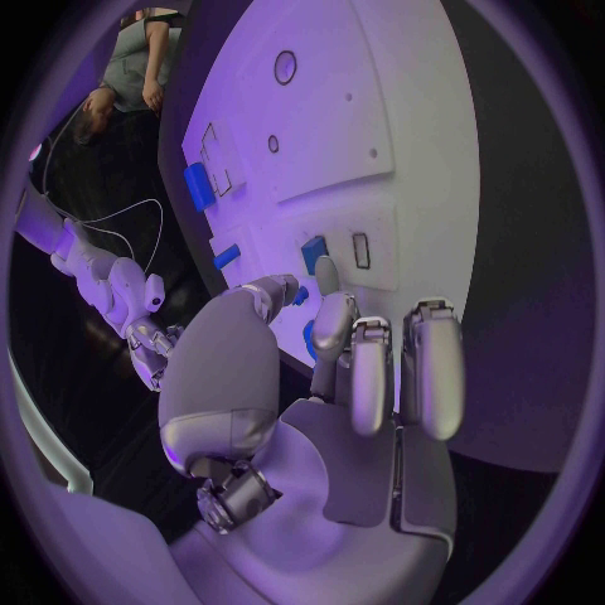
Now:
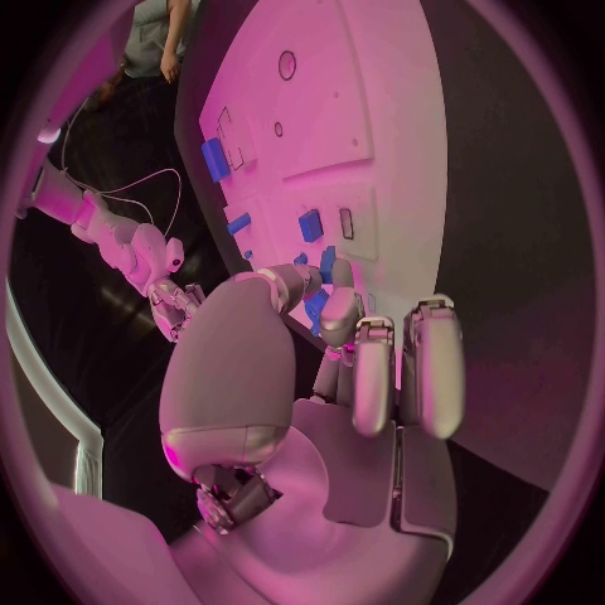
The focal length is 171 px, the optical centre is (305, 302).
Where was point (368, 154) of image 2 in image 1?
[390, 167]
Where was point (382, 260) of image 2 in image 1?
[402, 289]
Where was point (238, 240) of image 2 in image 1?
[226, 274]
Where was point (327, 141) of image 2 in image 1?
[337, 153]
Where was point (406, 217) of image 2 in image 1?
[433, 239]
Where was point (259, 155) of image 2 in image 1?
[249, 177]
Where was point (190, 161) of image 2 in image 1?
[173, 191]
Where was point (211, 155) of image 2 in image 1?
[194, 181]
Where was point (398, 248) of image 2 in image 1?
[423, 275]
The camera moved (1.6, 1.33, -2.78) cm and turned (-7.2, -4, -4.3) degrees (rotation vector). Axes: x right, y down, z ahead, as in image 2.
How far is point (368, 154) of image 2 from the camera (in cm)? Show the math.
In image 1: (390, 167)
Lens distortion: too large to triangulate
Estimated depth ≈ 9.4 cm
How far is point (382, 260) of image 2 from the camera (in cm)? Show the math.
In image 1: (402, 289)
Lens distortion: too large to triangulate
Estimated depth ≈ 14.0 cm
